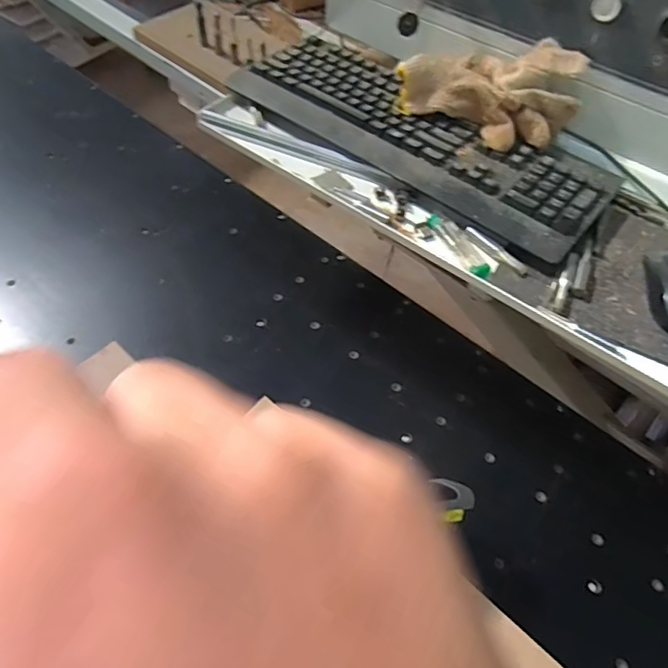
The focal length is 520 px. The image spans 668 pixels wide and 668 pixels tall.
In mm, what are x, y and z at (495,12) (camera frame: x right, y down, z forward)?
(177, -352, 572)

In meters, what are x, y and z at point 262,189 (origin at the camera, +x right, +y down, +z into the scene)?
(-0.313, -0.631, 2.277)

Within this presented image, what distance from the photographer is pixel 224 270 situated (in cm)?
76.6

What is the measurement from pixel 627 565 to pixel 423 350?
33.5 cm

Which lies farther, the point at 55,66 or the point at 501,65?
the point at 55,66

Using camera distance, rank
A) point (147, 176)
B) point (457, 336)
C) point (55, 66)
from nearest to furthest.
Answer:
point (457, 336)
point (147, 176)
point (55, 66)

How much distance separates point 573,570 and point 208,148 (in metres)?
2.04

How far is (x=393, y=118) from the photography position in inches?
23.18

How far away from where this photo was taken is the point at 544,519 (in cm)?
59.3

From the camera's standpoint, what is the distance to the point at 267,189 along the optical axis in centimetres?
227.0

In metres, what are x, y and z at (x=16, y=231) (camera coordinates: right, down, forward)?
(-0.487, -0.156, 0.800)

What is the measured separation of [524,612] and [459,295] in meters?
0.69

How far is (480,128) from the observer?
584 millimetres

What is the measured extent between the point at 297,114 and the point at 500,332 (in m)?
0.68

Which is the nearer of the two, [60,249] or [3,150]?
[60,249]

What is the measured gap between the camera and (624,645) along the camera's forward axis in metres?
0.53

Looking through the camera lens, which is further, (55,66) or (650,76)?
(55,66)

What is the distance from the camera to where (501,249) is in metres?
0.51

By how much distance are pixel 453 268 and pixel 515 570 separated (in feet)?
1.08

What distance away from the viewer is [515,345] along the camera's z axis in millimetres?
1113

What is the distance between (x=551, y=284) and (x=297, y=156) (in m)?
0.31

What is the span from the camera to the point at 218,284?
29.58 inches

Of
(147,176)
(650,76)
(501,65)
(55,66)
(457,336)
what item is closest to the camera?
(650,76)
